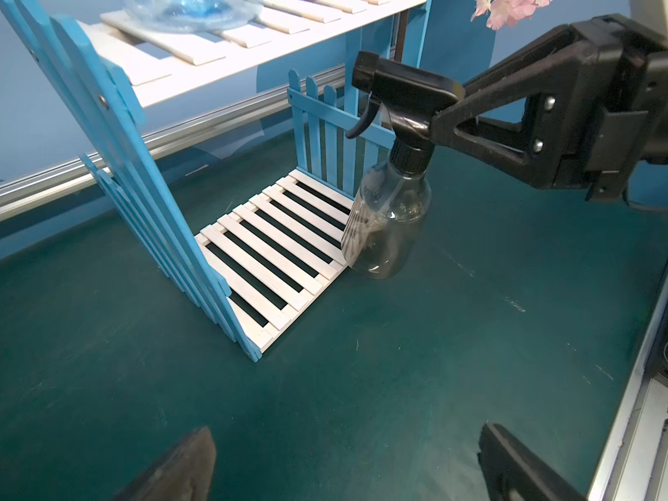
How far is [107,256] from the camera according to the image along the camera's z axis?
1.338 ft

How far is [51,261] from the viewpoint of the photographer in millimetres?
404

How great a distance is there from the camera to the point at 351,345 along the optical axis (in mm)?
329

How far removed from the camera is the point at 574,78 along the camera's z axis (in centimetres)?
13.8

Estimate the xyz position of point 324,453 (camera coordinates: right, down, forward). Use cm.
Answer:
(-0.9, 18.6, 26.5)

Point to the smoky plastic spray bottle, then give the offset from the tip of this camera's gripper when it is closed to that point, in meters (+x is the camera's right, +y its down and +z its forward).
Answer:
(385, 225), offset (0.039, -0.074, 0.142)

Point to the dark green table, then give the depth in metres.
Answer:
(385,390), 0.298 metres

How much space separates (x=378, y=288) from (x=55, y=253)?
45.3 centimetres

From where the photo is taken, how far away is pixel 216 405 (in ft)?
0.96

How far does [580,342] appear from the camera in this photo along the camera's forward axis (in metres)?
0.33

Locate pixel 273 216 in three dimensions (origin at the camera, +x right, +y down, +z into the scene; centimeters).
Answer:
(-9.4, -4.9, 44.9)

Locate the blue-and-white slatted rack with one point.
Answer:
(159, 208)

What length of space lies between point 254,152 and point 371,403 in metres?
0.47

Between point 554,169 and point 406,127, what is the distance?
0.09 meters

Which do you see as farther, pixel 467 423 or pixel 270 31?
pixel 467 423

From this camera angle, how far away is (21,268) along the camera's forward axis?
0.40 metres

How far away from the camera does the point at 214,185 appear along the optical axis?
500 millimetres

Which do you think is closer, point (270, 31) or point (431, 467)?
point (270, 31)

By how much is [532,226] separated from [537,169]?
35.0 cm

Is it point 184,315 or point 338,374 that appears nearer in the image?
point 338,374
